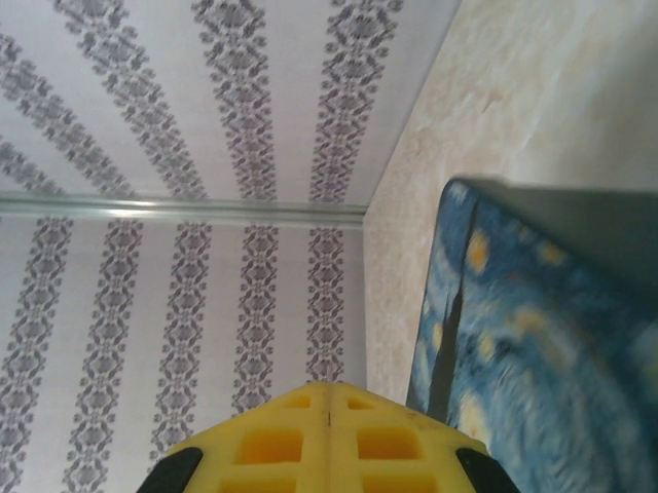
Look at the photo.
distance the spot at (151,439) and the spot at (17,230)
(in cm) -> I'd say 48.1 cm.
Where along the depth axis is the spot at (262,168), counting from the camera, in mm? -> Close to 691 mm.
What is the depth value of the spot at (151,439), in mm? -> The camera is 699 mm from the spot at (151,439).
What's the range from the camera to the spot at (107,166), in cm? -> I'd estimate 68.5 cm.
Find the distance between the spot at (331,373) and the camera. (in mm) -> The camera is 760 mm from the spot at (331,373).
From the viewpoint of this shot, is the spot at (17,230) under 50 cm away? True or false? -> false
